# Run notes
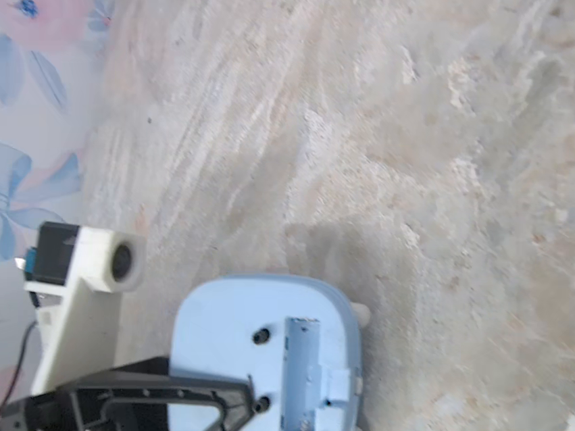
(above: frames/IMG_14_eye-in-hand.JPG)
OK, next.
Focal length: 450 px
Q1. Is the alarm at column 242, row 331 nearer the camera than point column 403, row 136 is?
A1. yes

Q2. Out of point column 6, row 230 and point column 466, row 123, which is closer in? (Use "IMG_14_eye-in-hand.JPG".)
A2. point column 466, row 123

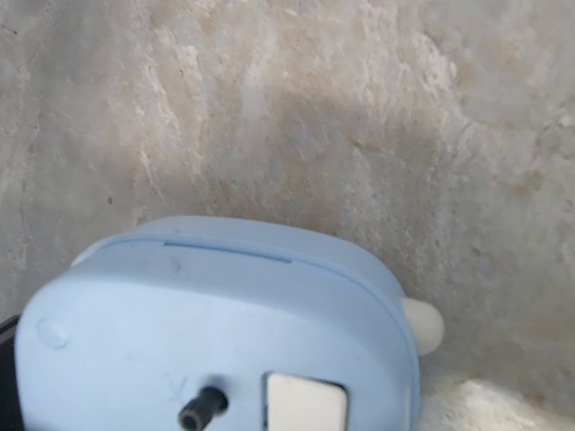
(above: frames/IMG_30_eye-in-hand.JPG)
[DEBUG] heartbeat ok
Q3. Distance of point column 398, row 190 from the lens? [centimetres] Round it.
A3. 11cm

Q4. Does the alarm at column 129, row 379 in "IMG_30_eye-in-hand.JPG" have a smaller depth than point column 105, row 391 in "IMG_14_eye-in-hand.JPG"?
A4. yes

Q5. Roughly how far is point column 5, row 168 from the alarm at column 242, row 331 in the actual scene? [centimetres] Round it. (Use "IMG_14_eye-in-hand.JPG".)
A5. 56cm

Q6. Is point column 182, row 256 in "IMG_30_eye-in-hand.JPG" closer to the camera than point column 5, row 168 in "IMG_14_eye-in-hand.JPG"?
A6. yes

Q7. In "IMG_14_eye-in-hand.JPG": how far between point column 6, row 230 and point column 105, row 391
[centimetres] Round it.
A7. 51cm

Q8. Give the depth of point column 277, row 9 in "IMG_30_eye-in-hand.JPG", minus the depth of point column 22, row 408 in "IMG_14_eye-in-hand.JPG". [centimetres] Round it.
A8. -8cm

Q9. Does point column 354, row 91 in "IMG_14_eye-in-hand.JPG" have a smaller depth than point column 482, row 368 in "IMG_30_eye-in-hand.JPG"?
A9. no

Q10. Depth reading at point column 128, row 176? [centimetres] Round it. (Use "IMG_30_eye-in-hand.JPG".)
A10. 18cm

